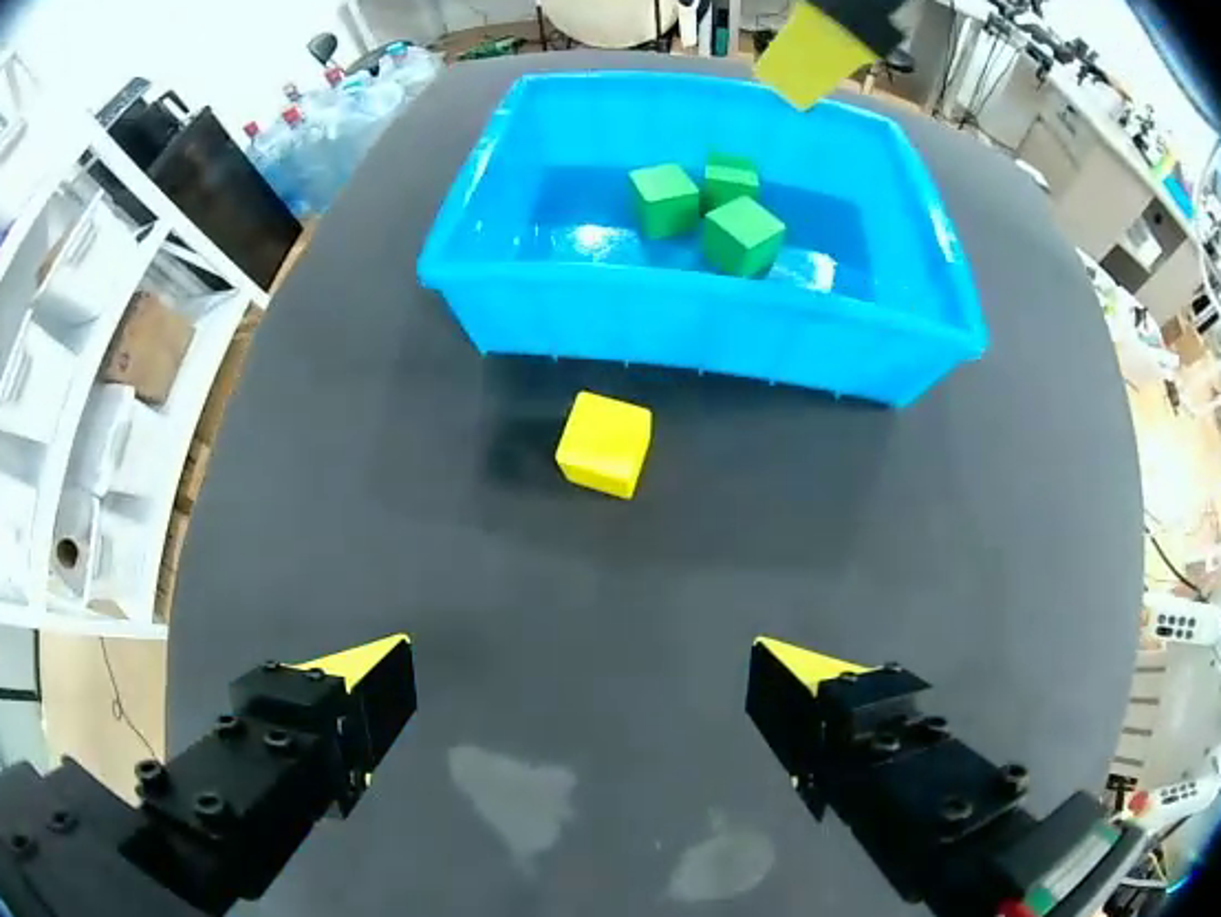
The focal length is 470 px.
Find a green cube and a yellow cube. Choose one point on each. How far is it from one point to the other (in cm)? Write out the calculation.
Green cube: at (741, 239), depth ≈ 19.1 cm
Yellow cube: at (604, 441), depth ≈ 17.7 cm
Offset in the image plane ≈ 12.0 cm
Depth offset = 19.1 - 17.7 = 1.4 cm
Distance = sqrt(offset in the image plane^2 + depth offset^2) = sqrt(12.0^2 + 1.4^2) = 12.1 cm
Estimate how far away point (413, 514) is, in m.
0.212
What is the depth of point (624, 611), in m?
0.189
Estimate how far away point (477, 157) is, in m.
0.179
